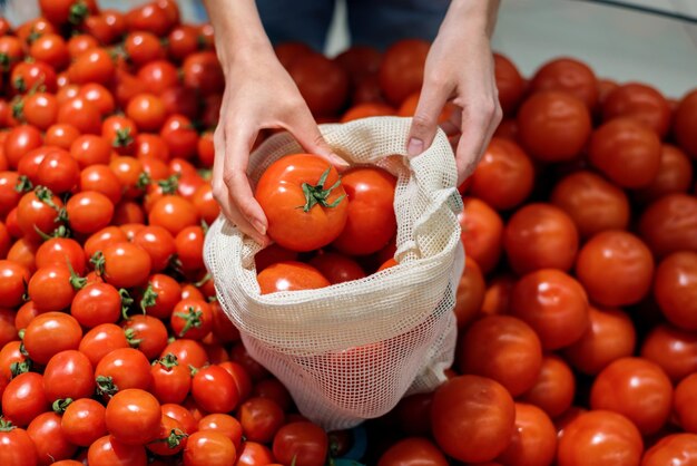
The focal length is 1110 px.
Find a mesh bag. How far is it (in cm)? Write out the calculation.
Position in the image: (370, 311)
Edges: (307, 416), (408, 119)
Span in the image = √((408 − 307)² + (416 − 119)²) = 314 px
True span ≈ 24.9 cm
Distance = focal length × true span / span in the image = 1110 × 24.9 / 314 = 88.0 cm
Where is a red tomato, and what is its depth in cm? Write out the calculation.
Position in the image: (306, 194)
Edges: (283, 157), (323, 245)
Span in the image = √((323 − 283)² + (245 − 157)²) = 97 px
True span ≈ 7.7 cm
Distance = focal length × true span / span in the image = 1110 × 7.7 / 97 = 88.1 cm
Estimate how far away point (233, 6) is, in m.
0.986
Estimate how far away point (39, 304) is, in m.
0.933
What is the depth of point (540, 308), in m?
1.036
